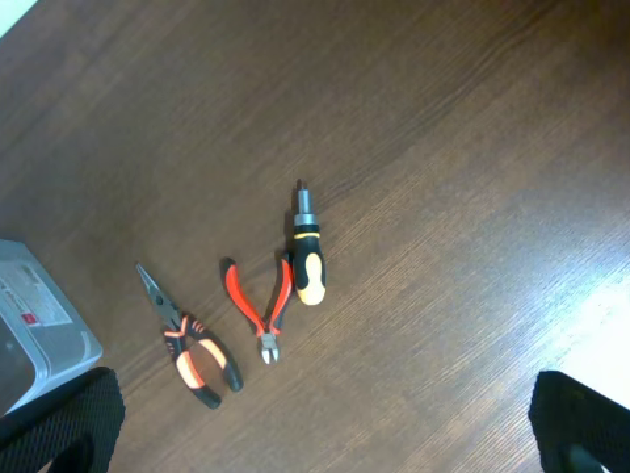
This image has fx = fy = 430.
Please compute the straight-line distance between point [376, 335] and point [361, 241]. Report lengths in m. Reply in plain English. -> Between point [376, 335] and point [361, 241], the distance is 0.093 meters.
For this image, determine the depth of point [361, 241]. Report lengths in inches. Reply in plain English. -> The z-distance from the camera to point [361, 241] is 16.6 inches.
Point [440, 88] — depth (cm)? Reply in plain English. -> Point [440, 88] is at a depth of 42.0 centimeters.
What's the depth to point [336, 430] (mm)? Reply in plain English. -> The range from the camera to point [336, 430] is 415 millimeters.
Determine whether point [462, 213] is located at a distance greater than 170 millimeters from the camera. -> Yes
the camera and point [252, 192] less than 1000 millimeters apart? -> Yes
